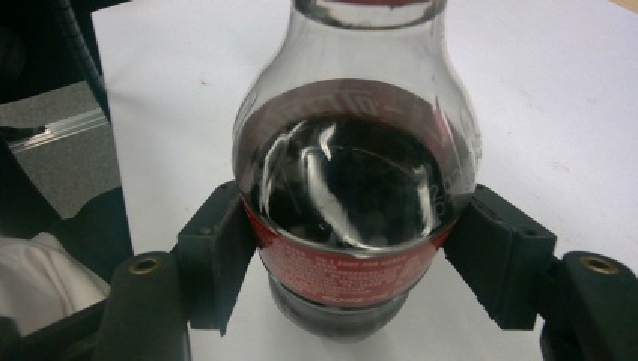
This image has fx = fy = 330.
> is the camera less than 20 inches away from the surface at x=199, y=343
yes
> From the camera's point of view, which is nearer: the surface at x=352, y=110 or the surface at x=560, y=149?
surface at x=352, y=110
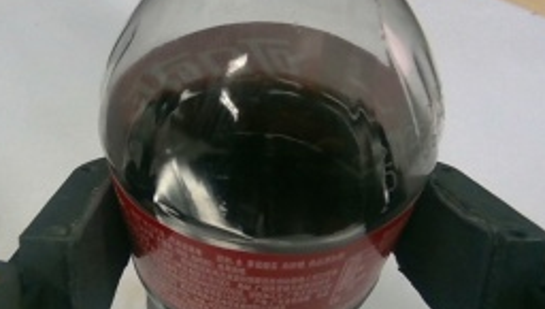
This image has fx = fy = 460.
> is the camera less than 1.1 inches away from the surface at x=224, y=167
no
